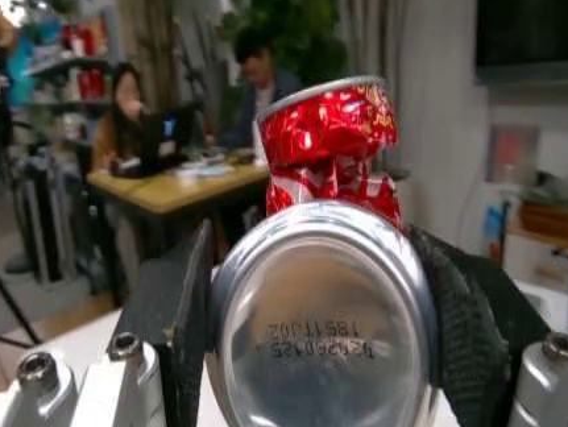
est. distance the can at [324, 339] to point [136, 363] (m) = 0.05
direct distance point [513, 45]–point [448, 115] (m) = 0.50
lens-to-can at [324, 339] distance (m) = 0.11
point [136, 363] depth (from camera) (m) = 0.08
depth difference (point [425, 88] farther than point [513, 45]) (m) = 0.55
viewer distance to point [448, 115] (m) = 2.61
